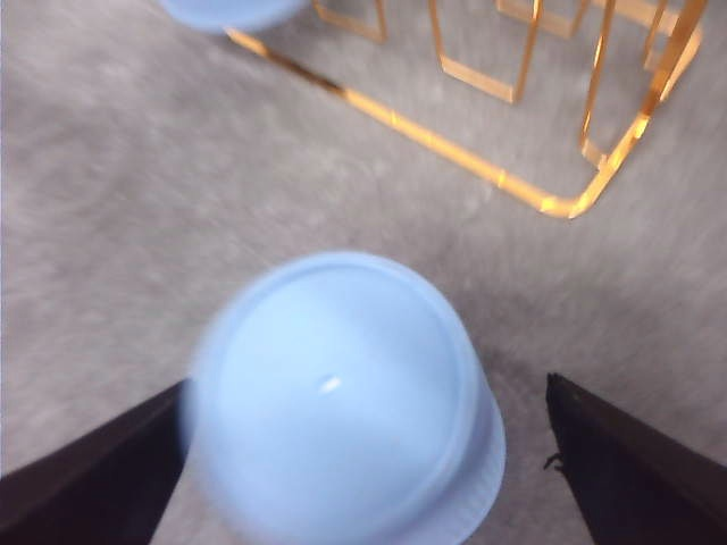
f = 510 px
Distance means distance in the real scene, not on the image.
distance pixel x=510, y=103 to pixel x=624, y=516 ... 20.6 cm.
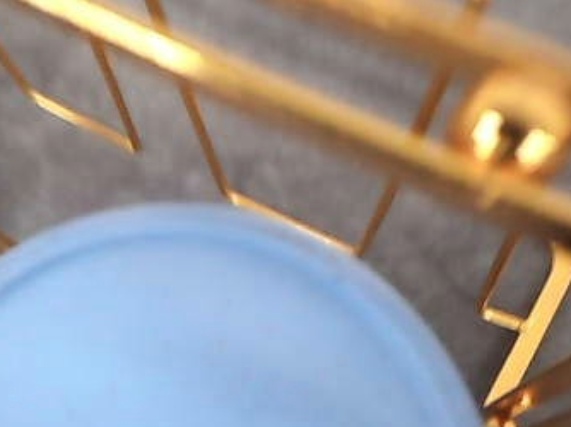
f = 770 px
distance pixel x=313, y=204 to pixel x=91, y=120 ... 8.1 cm.
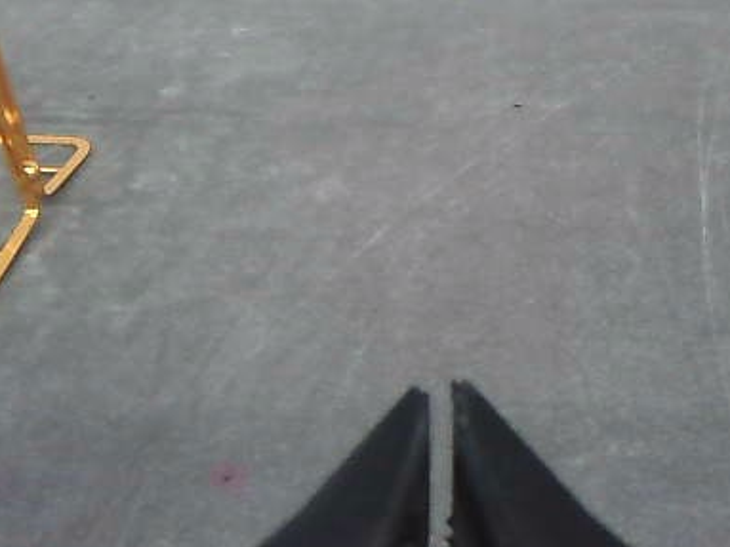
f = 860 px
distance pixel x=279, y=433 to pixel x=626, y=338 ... 12.4 cm.
